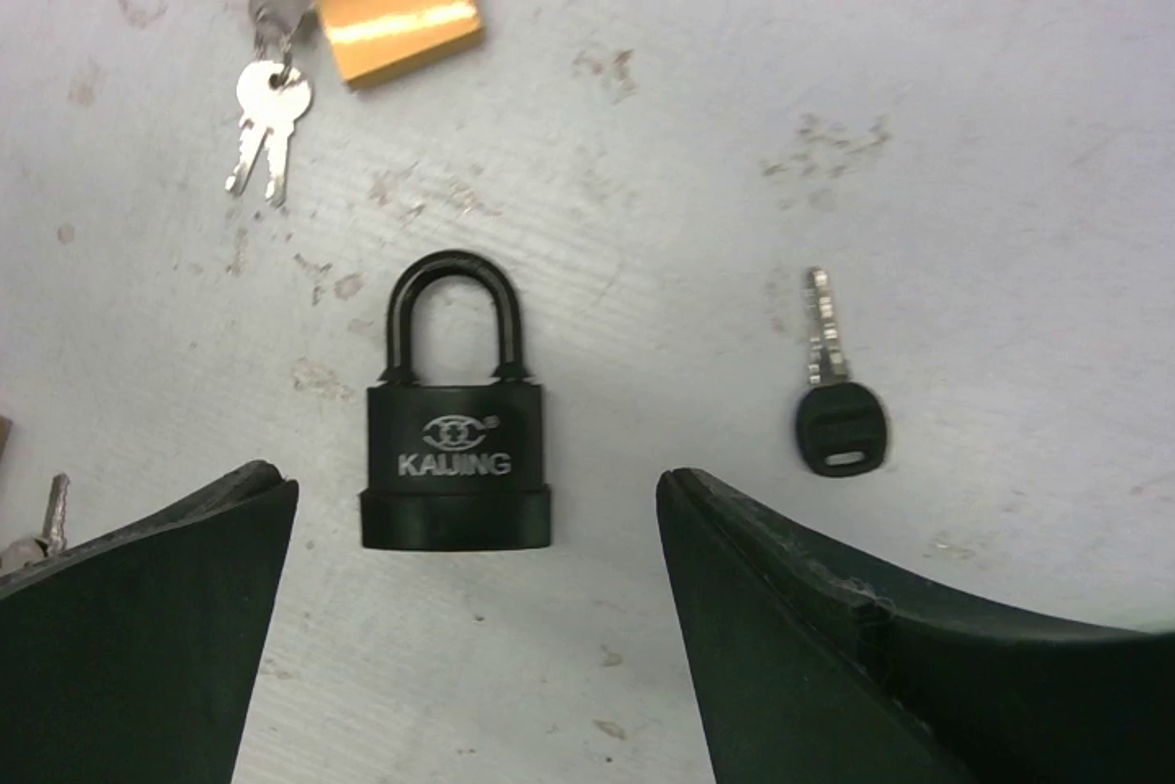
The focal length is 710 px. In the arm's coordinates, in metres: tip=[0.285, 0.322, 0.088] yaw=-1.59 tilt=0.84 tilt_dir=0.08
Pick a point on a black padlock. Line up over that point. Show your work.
Black padlock: at (454, 497)
Going straight down, the gripper lands at: (495, 447)
Error right in the picture ~ -0.012 m
Error up in the picture ~ -0.014 m
Picture right, in the arm's axes = (cos(yaw), sin(yaw)) = (cos(-1.59), sin(-1.59)) = (-0.019, -1.000)
Picture up, in the arm's axes = (-sin(yaw), cos(yaw)) = (1.000, -0.019)
Move = error right * picture right + error up * picture up = -0.012 * (-0.019, -1.000) + (-0.014) * (1.000, -0.019) = (-0.014, 0.012) m
Goal = tip + move = (0.285, 0.322) + (-0.014, 0.012) = (0.271, 0.334) m
Distance to move = sqrt((-0.014)**2 + 0.012**2) = 0.018 m
Lined up already (within 0.02 m)? 0.018 < 0.02, so yes
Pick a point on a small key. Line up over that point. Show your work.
Small key: at (839, 423)
Going straight down, the gripper lands at: (495, 447)
Error right in the picture ~ 0.102 m
Error up in the picture ~ 0.005 m
Picture right, in the arm's axes = (cos(yaw), sin(yaw)) = (cos(-1.59), sin(-1.59)) = (-0.019, -1.000)
Picture up, in the arm's axes = (-sin(yaw), cos(yaw)) = (1.000, -0.019)
Move = error right * picture right + error up * picture up = 0.102 * (-0.019, -1.000) + 0.005 * (1.000, -0.019) = (0.003, -0.102) m
Goal = tip + move = (0.285, 0.322) + (0.003, -0.102) = (0.288, 0.220) m
Distance to move = sqrt(0.003**2 + (-0.102)**2) = 0.102 m
Lined up already (within 0.02 m)? 0.102 >= 0.02, so no
